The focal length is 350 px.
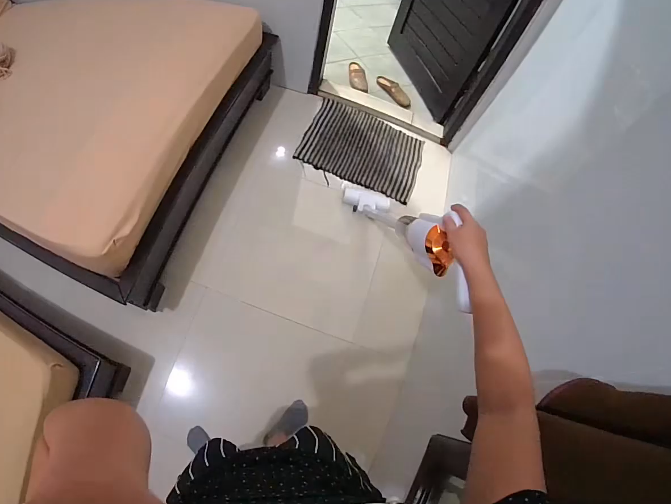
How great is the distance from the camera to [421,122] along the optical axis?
1.722 meters

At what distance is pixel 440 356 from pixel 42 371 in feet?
4.341

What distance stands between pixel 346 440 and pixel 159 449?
0.696m

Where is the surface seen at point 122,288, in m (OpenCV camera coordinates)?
(-0.603, 0.105, 0.860)

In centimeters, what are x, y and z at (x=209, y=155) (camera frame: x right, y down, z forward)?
(-45.2, -35.9, 118.9)

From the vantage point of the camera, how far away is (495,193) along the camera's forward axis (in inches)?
62.79

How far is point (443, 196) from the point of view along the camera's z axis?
1.614 metres

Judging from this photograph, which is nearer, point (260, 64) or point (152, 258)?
point (152, 258)

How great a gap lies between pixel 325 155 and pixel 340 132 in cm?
14.9

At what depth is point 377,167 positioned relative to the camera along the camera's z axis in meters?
1.556

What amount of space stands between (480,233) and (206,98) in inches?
36.81

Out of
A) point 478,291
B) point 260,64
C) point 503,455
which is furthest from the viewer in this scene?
point 260,64

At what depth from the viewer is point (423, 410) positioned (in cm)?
122.4

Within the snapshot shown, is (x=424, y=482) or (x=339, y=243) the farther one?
(x=339, y=243)

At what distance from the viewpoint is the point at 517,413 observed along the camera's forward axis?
1.043ft

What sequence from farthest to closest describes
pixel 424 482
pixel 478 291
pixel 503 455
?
1. pixel 424 482
2. pixel 478 291
3. pixel 503 455

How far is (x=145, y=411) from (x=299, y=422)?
570 mm

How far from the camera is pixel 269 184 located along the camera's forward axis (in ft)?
4.606

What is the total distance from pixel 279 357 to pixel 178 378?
1.252ft

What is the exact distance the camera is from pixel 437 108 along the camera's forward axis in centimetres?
173.0

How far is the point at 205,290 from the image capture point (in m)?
1.221

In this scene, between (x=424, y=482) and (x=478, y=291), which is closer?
(x=478, y=291)

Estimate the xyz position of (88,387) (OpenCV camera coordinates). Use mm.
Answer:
(-680, 389, 748)
